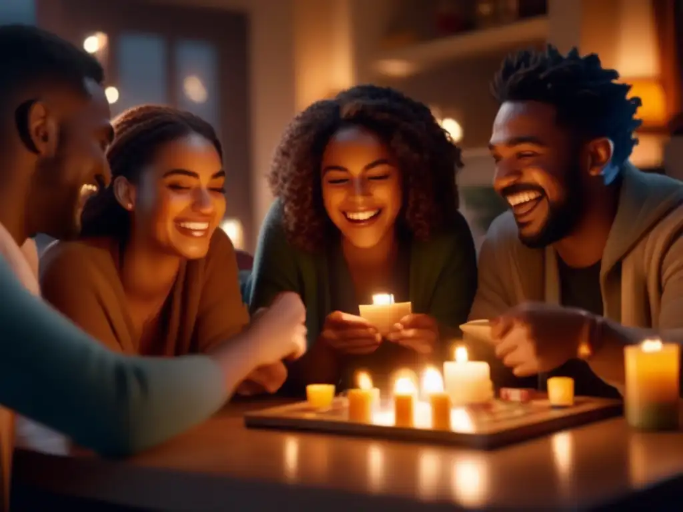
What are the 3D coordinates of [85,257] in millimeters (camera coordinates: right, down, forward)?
(-391, 3, 1384)

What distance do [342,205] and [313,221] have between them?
0.11m

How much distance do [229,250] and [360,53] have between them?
7.42ft

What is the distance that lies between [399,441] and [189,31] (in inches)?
132

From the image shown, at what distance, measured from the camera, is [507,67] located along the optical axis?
1681mm

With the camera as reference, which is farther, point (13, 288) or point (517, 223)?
point (517, 223)

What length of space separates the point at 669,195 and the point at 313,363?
0.70m

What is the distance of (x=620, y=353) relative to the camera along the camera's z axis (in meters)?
1.29

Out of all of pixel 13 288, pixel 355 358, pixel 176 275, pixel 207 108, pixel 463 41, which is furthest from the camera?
pixel 207 108

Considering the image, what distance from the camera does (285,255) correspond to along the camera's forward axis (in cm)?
178

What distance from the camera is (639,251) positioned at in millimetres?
1530

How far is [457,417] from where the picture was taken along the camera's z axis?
1.20 metres

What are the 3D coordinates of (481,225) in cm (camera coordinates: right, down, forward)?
(48, -11, 309)

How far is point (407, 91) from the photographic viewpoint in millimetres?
3775

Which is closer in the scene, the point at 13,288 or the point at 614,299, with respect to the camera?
the point at 13,288

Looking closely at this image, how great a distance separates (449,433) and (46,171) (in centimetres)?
59

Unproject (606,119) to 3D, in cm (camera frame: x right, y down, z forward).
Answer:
(48, -25, 165)

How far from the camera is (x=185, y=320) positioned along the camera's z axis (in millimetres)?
1543

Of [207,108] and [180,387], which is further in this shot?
[207,108]

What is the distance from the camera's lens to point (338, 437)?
116 centimetres

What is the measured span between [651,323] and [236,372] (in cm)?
78

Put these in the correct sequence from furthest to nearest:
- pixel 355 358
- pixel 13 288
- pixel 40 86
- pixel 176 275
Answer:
pixel 355 358 → pixel 176 275 → pixel 40 86 → pixel 13 288

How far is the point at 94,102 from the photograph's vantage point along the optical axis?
1191mm
